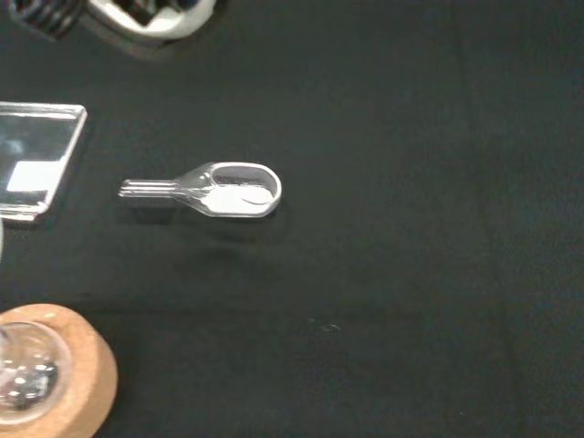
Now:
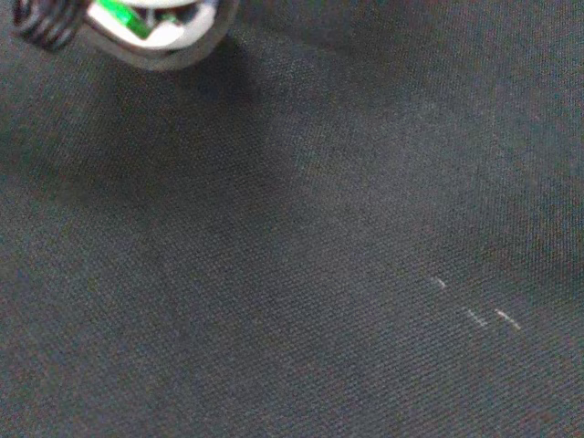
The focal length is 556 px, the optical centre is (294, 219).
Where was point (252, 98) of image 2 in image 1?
[240, 267]
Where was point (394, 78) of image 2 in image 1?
[291, 247]
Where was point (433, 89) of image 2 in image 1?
[306, 247]
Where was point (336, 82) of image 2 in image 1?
[269, 254]
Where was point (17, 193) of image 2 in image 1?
[171, 320]
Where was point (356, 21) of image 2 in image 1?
[274, 227]
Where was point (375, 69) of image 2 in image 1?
[283, 245]
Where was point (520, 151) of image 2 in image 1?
[341, 264]
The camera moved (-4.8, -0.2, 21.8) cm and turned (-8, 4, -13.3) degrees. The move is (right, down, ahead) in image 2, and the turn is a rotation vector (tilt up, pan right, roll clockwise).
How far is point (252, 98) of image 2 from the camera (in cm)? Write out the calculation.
Same point in image 1: (240, 267)
Lens distortion: small
Without the rotation = (240, 267) rotated by (8, -4, 13.3) degrees = (200, 172)
Disparity in y = 172 − 98 = 74 px
Pixels from centre = 172 − 219 = -47 px
Depth = (focal length × move down − pixels from centre × move ahead) / disparity = (556 × (-0.2) − (-47) × 21.8) / 74 = (-111.2 − (-1024.6)) / 74 = 913.4 / 74 = 12.3 cm
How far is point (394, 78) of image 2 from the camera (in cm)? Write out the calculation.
Same point in image 1: (291, 247)
Lens distortion: small
Without the rotation = (291, 247) rotated by (8, -4, 13.3) degrees = (255, 164)
Disparity in x = 255 − 394 = -139 px
Pixels from centre = 255 − 294 = -39 px
Depth = (focal length × move right − pixels from centre × move ahead) / disparity = (556 × (-4.8) − (-39) × 21.8) / (-139) = (-2668.8 − (-850.2)) / (-139) = -1818.6 / (-139) = 13.1 cm
